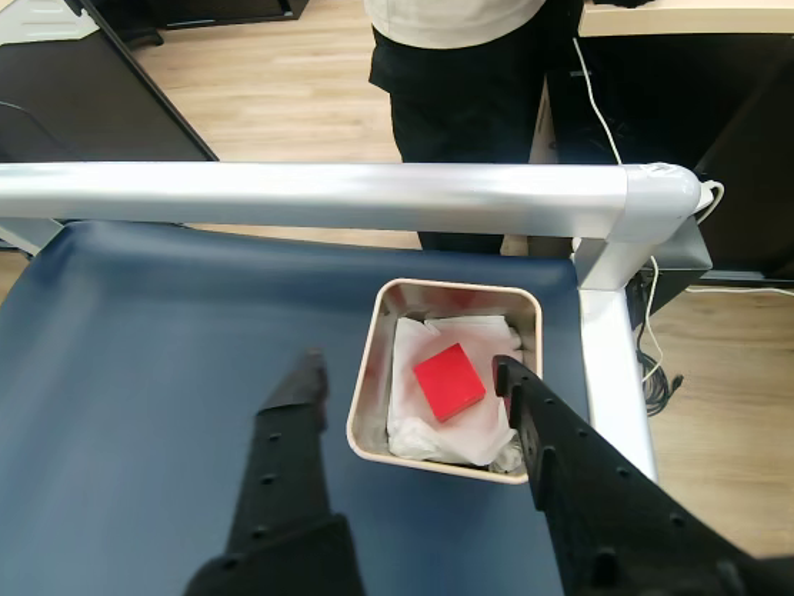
Input: How far should the jaws open to grab the red cube? In cm, please. A rough figure will do. Use a full sentence.
Output: The red cube is roughly 3 cm across.
Input: How far is the beige box seen at (364, 398) away from the red cube seen at (450, 382)? In cm, please. A rough figure will do. Use a full sentence.
Output: The real-world distance between the beige box and the red cube is approximately 4 cm.
Input: closer one? the silver rail / the person
Use a full sentence.
Output: Between the person and the silver rail, the nearer to the camera turns out to be the silver rail.
Input: How far off is the beige box from whoever took this picture? In cm, please. A rough figure will do. Use a full sentence.
Output: Seen from the camera, the beige box lies at a depth of 16 cm.
Input: How far from the camera would you say the red cube is? In cm, please. A rough figure will do. Use a full sentence.
Output: The z-distance from the camera to the red cube is 17 cm.
